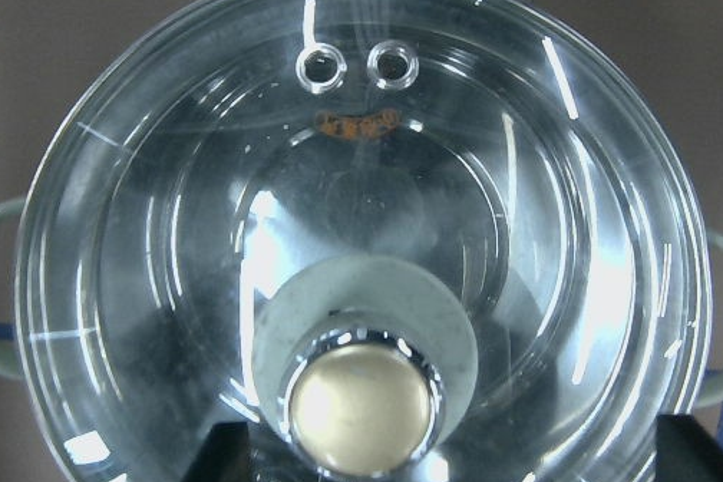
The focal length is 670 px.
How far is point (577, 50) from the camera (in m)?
0.22
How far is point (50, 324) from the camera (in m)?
0.23
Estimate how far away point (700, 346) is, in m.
0.24
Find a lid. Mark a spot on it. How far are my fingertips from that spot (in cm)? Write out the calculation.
Where the fingertips would meet: pixel (447, 431), depth: about 16.0 cm
Lid: pixel (218, 241), depth: about 27.4 cm
Ahead = object depth - fingertip depth = 27.4 - 16.0 = 11.4 cm
Right of the fingertips: about -8.6 cm
Down from the fingertips: about -3.7 cm
Total distance = sqrt(ahead^2 + right^2 + down^2) = sqrt(11.4^2 + (-8.6)^2 + (-3.7)^2) = 14.8 cm
